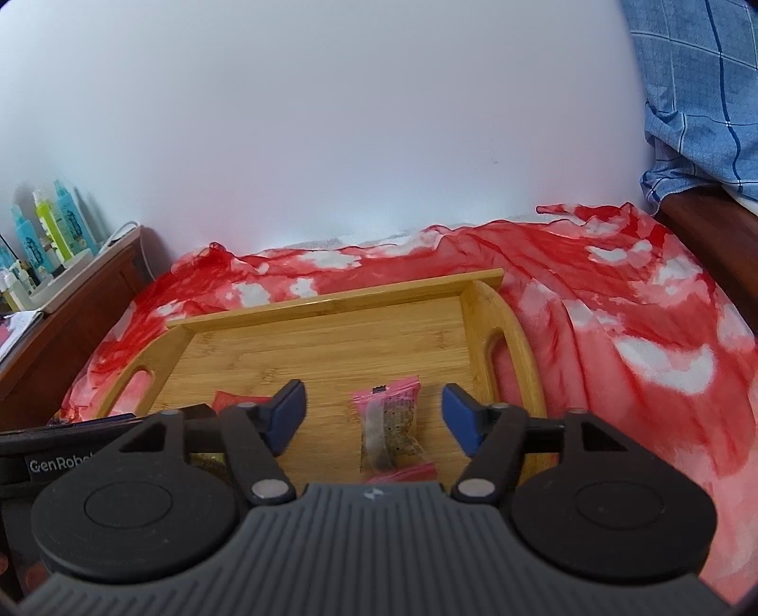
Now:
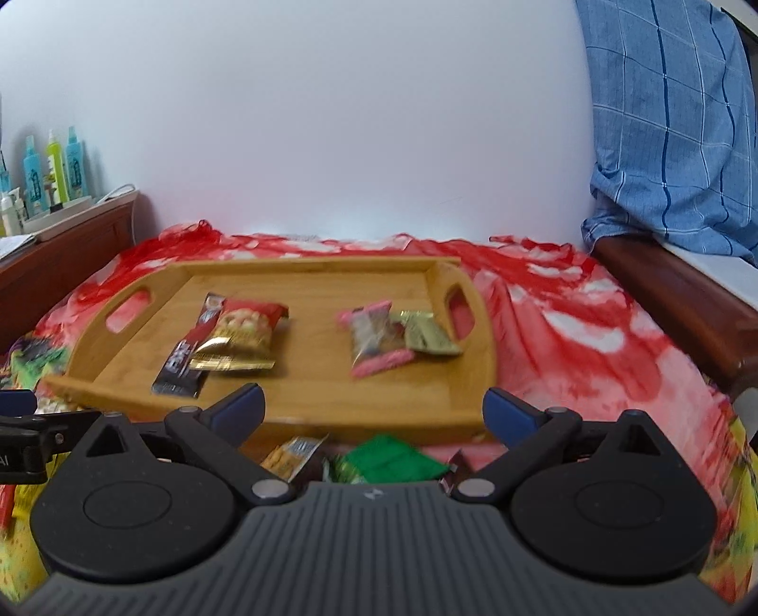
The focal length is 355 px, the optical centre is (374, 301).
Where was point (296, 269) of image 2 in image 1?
[304, 314]
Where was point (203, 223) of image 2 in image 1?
[213, 246]
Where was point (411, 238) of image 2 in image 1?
[443, 231]
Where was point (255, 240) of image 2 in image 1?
[265, 263]
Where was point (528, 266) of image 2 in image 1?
[589, 250]
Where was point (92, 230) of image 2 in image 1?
[98, 285]
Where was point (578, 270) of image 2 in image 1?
[647, 246]
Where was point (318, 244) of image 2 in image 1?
[336, 255]
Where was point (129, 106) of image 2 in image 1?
[107, 143]
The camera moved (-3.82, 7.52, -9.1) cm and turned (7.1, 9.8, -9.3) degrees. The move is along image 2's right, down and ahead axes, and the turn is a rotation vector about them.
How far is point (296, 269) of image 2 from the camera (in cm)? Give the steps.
In image 1: (304, 314)
Lens distortion: small
Corrected for the turn = (304, 314) rotated by (-7.1, -9.8, 9.3) degrees = (232, 343)
Shift in y = 343 - 269 = 74 px
Pixels from centre = 343 - 301 = 42 px
Depth = (focal length * move down - pixels from centre * move ahead) / shift = (355 * 7.52 - 42 * (-9.1)) / 74 = (2669.6 - (-382.2)) / 74 = 3051.8 / 74 = 41.2 cm
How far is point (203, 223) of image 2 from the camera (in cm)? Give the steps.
In image 1: (213, 246)
Lens distortion: too large to triangulate
Depth ≈ 68.0 cm
